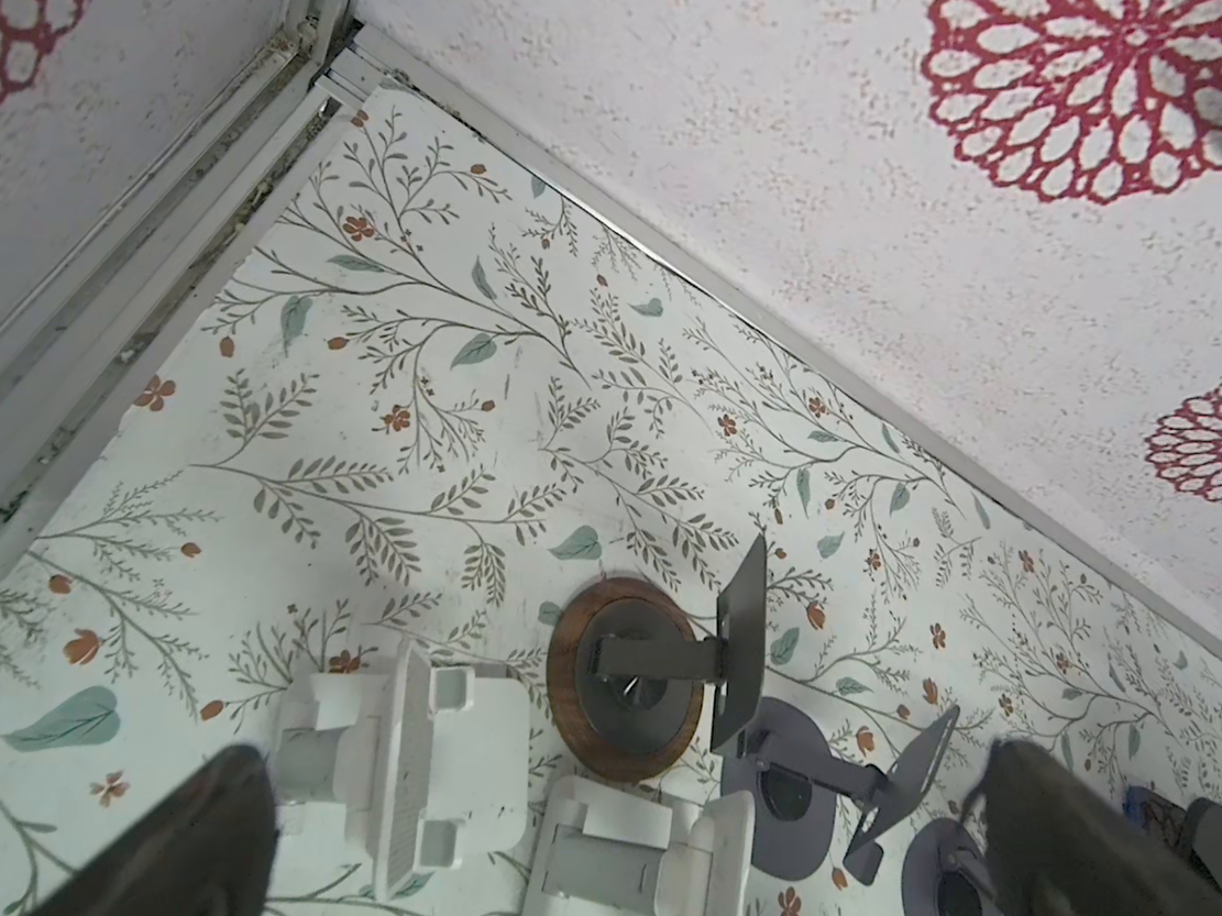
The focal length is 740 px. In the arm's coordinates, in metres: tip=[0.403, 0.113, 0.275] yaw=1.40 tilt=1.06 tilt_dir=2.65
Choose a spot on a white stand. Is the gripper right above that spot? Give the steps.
White stand: pixel (638, 867)
Going straight down, the gripper lands at: (357, 798)
Offset right in the picture: about 0.118 m
Offset up in the picture: about -0.022 m
Picture right, in the arm's axes = (cos(yaw), sin(yaw)) = (cos(1.40), sin(1.40)) = (0.170, 0.985)
Picture up, in the arm's axes = (-sin(yaw), cos(yaw)) = (-0.985, 0.170)
Move = offset right * picture right + offset up * picture up = 0.118 * (0.170, 0.985) + (-0.022) * (-0.985, 0.170) = (0.042, 0.112) m
New position = tip + move = (0.403, 0.113) + (0.042, 0.112) = (0.445, 0.225) m
Length of the move = sqrt(0.042^2 + 0.112^2) = 0.120 m
Lined up (within 0.02 m)? 0.120 >= 0.02, so no
